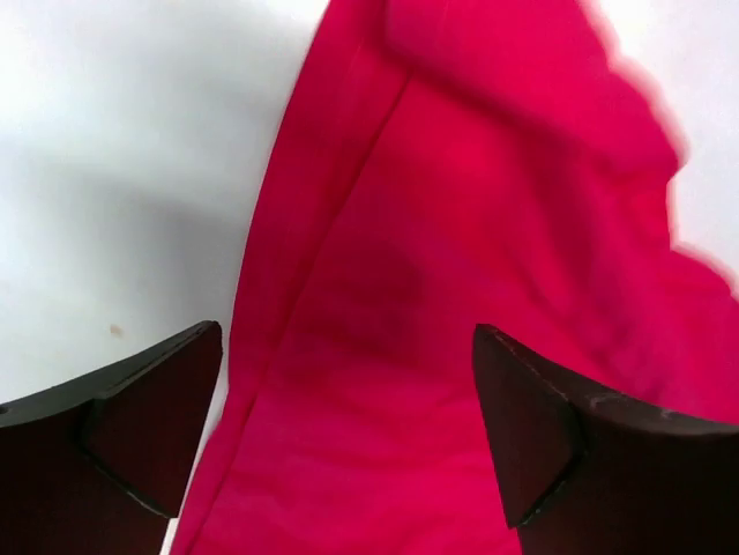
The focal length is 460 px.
### Between point (418, 394) and point (688, 171), what's closest to the camera?
Point (688, 171)

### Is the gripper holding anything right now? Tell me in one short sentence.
No, its jaws are open and nothing is gripped between them.

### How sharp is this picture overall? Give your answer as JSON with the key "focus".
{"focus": "soft and somewhat blurry"}

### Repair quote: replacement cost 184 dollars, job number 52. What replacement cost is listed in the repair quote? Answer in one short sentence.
The replacement cost is 184 dollars.

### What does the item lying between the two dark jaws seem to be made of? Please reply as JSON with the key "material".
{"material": "fabric"}

